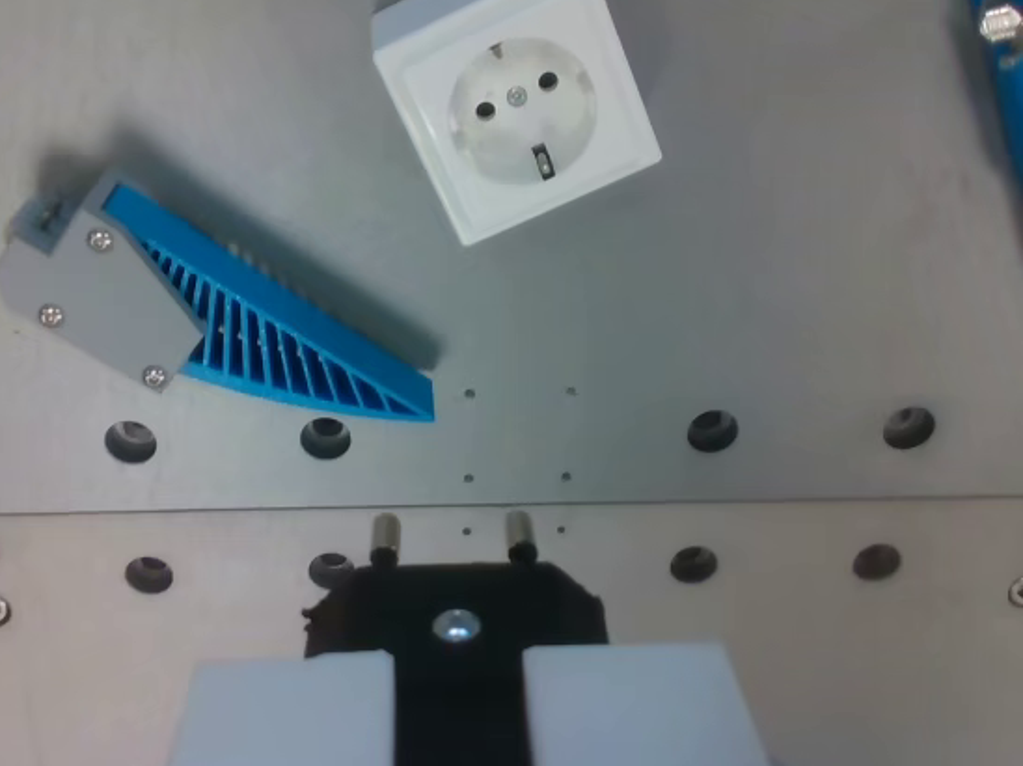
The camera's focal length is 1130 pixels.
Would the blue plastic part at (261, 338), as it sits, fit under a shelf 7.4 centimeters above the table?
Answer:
Yes.
